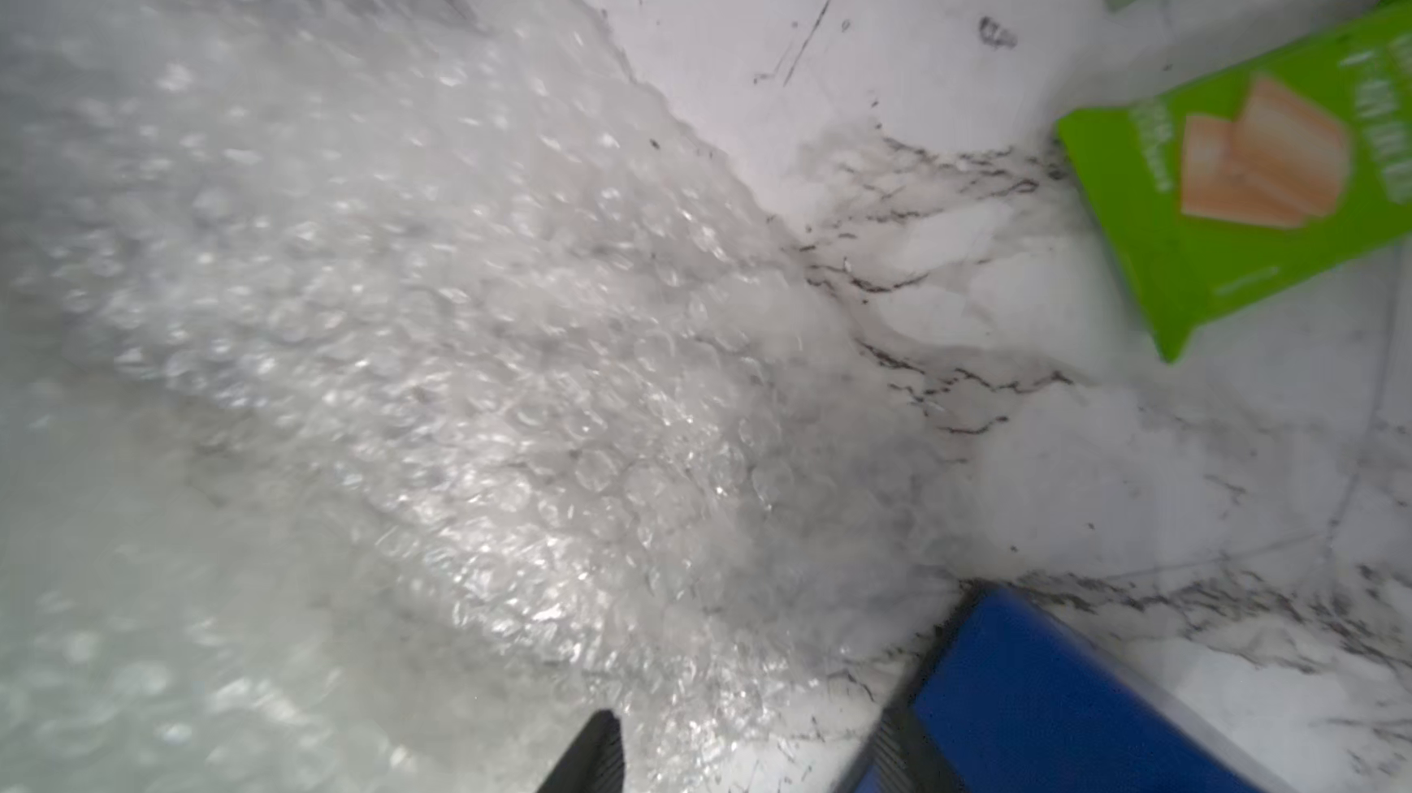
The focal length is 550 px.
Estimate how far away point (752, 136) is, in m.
0.128
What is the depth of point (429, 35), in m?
0.125
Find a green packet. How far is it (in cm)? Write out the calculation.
Position in the image: (1283, 160)
Edge pixels: (1271, 54), (1357, 255)
Size in the image = √((1357 - 1271)² + (255 - 54)²) = 219 px
Physical size ≈ 4.3 cm
Distance from the camera = focal length × physical size / size in the image = 550 × 4.3 / 219 = 10.8 cm
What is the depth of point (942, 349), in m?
0.132
